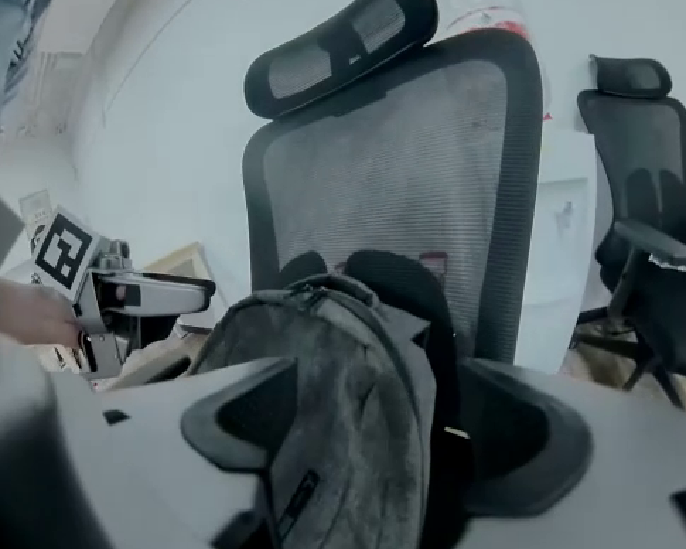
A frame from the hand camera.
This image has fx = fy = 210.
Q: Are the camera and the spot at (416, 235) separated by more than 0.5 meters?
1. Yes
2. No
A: 2
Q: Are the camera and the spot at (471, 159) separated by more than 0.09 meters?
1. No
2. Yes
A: 2
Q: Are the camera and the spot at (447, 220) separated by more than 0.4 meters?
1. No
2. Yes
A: 1
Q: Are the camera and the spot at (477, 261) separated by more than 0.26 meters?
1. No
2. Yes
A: 1
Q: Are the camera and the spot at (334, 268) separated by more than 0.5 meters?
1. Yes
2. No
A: 2
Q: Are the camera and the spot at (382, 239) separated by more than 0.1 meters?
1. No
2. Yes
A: 2
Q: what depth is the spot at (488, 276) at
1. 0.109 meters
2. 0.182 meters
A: 2
